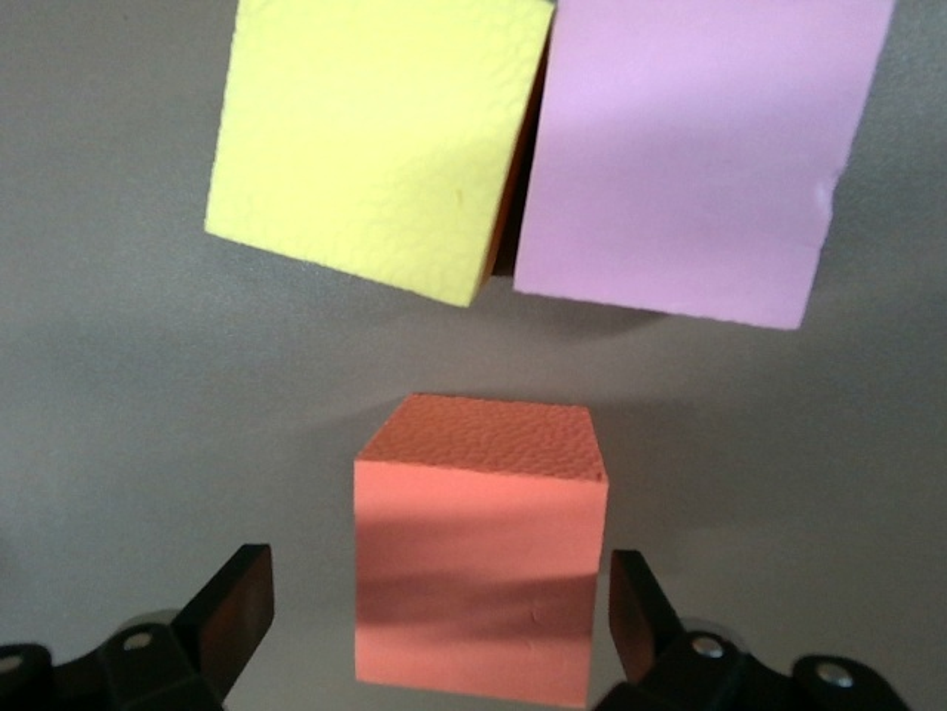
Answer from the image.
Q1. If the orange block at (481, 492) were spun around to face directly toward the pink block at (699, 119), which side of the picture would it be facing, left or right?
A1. Right.

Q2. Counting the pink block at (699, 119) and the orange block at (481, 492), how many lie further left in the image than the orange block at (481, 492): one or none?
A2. None.

